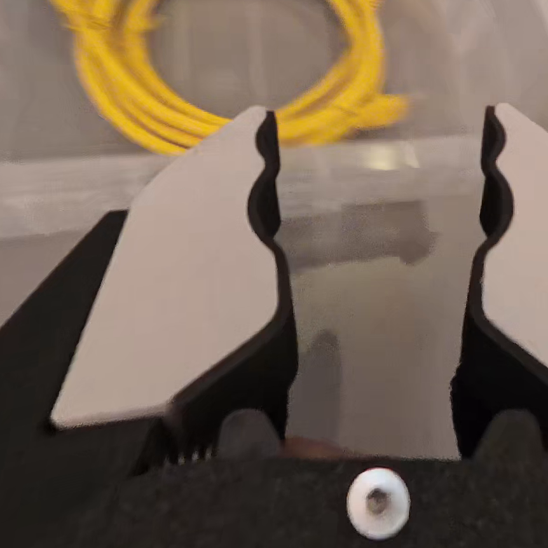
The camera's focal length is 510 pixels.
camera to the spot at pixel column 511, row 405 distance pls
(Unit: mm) It's roughly 71 mm from the lens.
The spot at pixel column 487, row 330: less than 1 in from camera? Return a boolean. false
